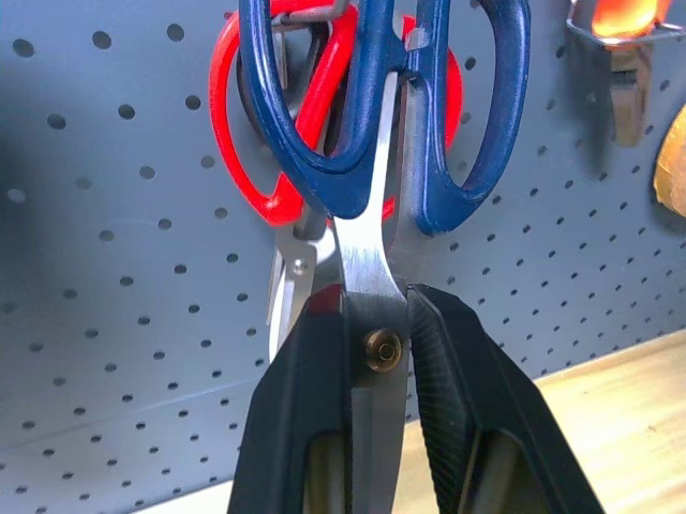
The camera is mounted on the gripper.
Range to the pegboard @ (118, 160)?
161 mm, roughly.
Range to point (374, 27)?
96 mm, roughly.
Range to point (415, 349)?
96 mm, roughly.
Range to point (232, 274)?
202 mm, roughly.
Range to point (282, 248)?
187 mm, roughly.
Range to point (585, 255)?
268 mm, roughly.
